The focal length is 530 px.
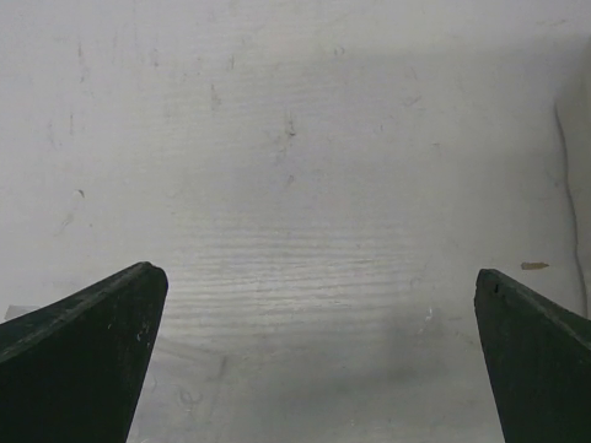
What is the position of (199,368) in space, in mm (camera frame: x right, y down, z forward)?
(-39, 61, 224)

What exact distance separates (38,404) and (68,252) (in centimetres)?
15.4

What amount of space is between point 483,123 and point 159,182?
0.496ft

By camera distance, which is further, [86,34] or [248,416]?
[86,34]

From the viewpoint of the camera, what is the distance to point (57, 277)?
233 millimetres

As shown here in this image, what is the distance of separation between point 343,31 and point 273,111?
5.3cm

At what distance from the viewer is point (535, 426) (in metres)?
0.100

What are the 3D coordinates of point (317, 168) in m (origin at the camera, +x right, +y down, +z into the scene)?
(0.010, -0.024, 0.240)

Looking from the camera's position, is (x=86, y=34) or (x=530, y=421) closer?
(x=530, y=421)

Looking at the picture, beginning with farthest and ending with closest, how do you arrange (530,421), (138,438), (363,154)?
(363,154)
(138,438)
(530,421)

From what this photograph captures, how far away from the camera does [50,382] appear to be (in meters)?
0.096

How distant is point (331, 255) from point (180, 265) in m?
0.065

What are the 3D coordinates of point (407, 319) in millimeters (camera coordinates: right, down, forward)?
(48, 42, 226)

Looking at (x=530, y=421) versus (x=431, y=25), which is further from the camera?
(x=431, y=25)

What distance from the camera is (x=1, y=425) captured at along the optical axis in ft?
0.271

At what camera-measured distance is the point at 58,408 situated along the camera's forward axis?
0.098 metres

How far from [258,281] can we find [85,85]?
0.398 feet

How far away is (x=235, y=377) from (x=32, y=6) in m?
0.197

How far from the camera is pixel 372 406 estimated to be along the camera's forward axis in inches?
8.63

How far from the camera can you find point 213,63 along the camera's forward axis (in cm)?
25.1

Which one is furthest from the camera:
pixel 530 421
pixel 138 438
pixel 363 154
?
pixel 363 154

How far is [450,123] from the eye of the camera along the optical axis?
244 mm

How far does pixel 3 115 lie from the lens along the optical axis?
24.8cm
